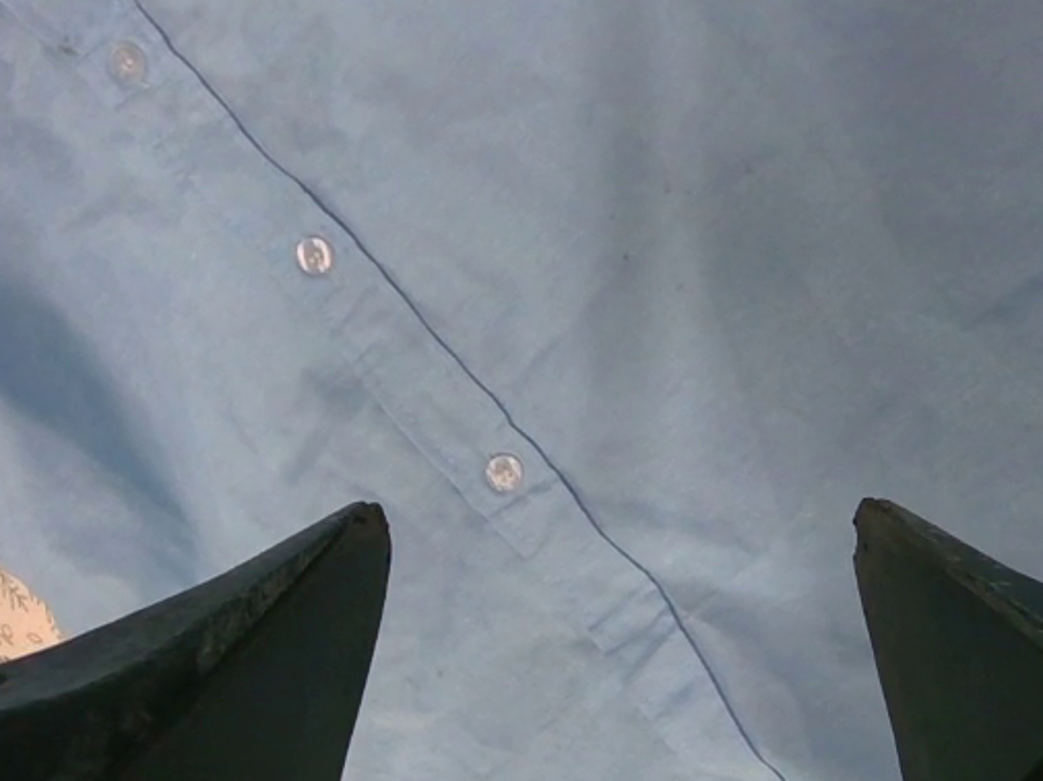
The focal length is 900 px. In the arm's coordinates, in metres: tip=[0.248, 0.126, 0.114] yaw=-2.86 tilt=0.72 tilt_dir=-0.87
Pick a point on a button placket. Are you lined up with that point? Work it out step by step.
Button placket: pixel (507, 474)
Spot straight below the gripper: (752, 395)
Gap right in the image ~ -0.076 m
Gap up in the image ~ -0.029 m
Image right, in the arm's axes = (cos(yaw), sin(yaw)) = (cos(-2.86), sin(-2.86)) = (-0.961, -0.278)
Image up, in the arm's axes = (-sin(yaw), cos(yaw)) = (0.278, -0.961)
Move = gap right * image right + gap up * image up = -0.076 * (-0.961, -0.278) + (-0.029) * (0.278, -0.961) = (0.065, 0.049) m
New position = tip + move = (0.248, 0.126) + (0.065, 0.049) = (0.313, 0.175) m
Length of the move = sqrt(0.065**2 + 0.049**2) = 0.081 m
Lined up (within 0.02 m)? 0.081 >= 0.02, so no
